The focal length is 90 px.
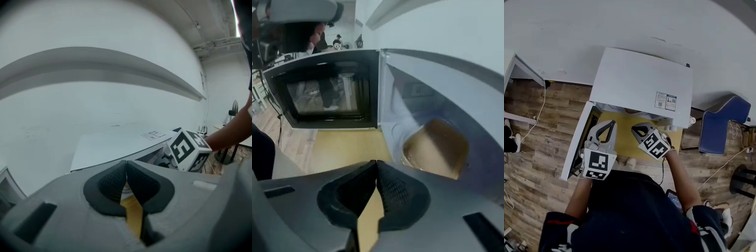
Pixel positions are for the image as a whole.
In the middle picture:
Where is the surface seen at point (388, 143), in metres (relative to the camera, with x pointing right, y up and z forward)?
(0.030, -0.050, 0.267)

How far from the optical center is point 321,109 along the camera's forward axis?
263mm

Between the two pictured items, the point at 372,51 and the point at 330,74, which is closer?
the point at 372,51

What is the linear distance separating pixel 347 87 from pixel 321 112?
5.19 inches

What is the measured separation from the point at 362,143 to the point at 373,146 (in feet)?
0.13

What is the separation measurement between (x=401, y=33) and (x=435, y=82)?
94.6 centimetres

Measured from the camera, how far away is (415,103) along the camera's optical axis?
0.30 m

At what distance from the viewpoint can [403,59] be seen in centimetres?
9.8

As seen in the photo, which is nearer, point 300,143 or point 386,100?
point 386,100

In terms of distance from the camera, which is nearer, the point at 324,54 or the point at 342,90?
the point at 324,54

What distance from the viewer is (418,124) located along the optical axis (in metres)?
0.30

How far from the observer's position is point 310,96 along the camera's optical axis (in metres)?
0.23

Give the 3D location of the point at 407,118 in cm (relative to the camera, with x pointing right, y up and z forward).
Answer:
(10.0, 2.6, 30.5)

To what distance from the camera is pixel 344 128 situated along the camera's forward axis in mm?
308

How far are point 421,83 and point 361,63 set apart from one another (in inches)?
7.48

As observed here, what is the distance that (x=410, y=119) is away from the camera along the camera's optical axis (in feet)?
1.00

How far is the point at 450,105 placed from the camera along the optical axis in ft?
0.94
